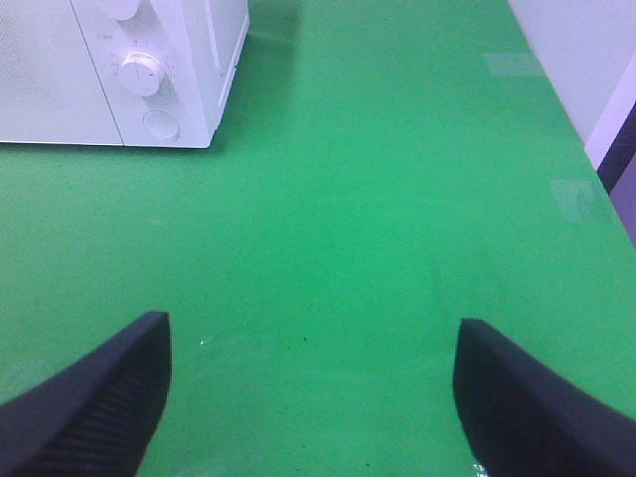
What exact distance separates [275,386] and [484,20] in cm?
61.3

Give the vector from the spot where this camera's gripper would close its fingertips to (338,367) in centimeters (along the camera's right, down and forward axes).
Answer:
(1.5, 8.3, 26.6)

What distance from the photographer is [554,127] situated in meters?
0.575

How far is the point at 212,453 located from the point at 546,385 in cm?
31.2

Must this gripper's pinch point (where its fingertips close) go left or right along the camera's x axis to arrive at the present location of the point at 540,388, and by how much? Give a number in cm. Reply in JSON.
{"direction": "right", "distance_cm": 3.8}

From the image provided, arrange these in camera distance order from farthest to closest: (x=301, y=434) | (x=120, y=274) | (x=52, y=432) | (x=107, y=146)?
(x=107, y=146)
(x=120, y=274)
(x=301, y=434)
(x=52, y=432)

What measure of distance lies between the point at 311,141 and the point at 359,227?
133 millimetres

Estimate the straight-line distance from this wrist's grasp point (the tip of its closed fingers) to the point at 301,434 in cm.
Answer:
26.4

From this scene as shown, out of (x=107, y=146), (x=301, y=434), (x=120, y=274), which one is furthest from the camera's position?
(x=107, y=146)

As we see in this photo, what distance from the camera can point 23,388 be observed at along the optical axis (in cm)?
37.8

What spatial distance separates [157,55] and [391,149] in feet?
0.842

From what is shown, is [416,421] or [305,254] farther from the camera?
[305,254]

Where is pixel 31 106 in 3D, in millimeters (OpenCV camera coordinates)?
(-283, -111, 494)

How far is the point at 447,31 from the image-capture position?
71.2cm

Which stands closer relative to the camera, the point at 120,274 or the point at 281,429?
the point at 281,429

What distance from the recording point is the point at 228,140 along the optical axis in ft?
1.836

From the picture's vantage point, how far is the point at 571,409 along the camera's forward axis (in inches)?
3.15

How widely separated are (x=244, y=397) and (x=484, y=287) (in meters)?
0.221

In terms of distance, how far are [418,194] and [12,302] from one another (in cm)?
38.4

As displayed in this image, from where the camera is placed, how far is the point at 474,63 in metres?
0.660

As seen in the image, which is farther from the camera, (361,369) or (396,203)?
(396,203)

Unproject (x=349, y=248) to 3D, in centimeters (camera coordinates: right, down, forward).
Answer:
(2.8, 2.7, 46.2)

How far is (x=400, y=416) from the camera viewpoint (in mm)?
362

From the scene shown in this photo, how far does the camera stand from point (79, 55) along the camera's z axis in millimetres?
448

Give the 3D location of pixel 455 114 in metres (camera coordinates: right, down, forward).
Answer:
(0.162, -0.125, 0.591)

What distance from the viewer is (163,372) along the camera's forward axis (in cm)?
11.1

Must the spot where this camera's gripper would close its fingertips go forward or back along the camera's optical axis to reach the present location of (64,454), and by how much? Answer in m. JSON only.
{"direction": "back", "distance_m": 0.054}
